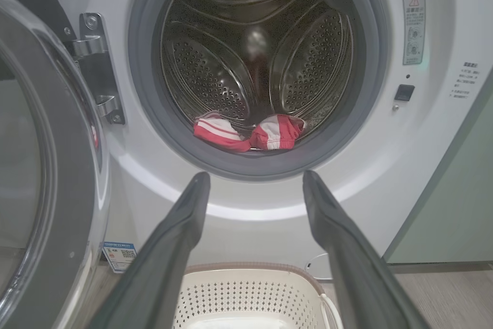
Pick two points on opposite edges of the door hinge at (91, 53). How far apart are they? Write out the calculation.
Physical size ≈ 12.3 cm
Endpoints: (82, 13), (105, 116)
Size in pixels = sqrt((105 - 82)^2 + (116 - 13)^2) = 106 px
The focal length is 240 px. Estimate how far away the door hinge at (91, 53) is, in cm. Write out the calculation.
Depth = focal length * physical size / size in pixels = 240 * 12.3 / 106 = 27.8 cm
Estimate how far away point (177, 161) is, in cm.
39.7
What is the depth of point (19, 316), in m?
0.19
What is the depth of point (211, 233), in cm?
46.7
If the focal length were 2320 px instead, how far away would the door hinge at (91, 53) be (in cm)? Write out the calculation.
Depth = focal length * physical size / size in pixels = 2320 * 12.3 / 106 = 269.2 cm
